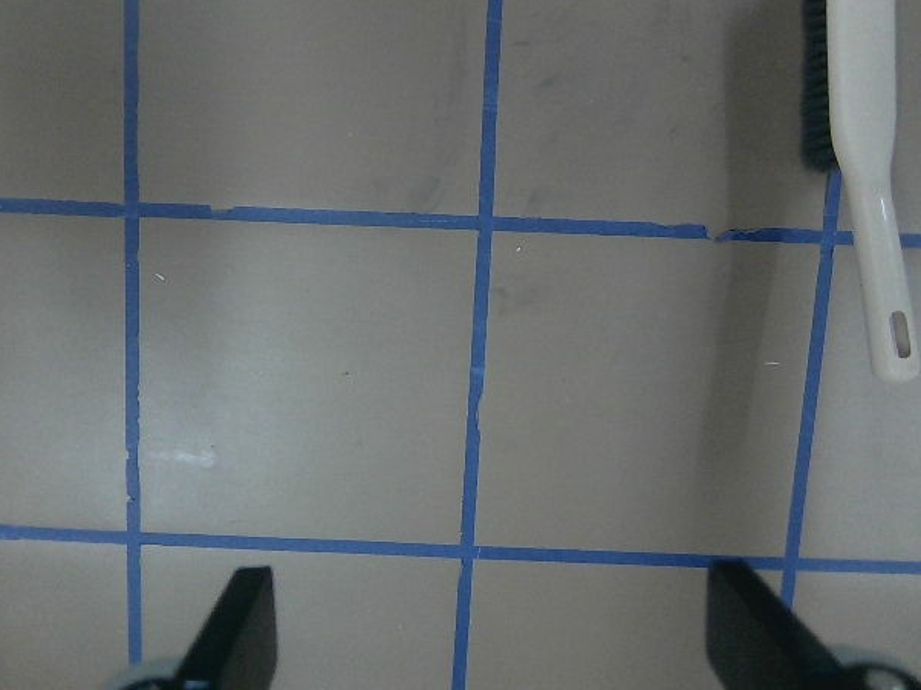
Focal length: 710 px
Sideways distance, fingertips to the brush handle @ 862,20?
Right by 0.242 metres
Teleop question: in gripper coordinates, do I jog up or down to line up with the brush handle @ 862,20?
Up
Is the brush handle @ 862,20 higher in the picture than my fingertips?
Yes
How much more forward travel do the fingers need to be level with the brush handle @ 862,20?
0.279 metres
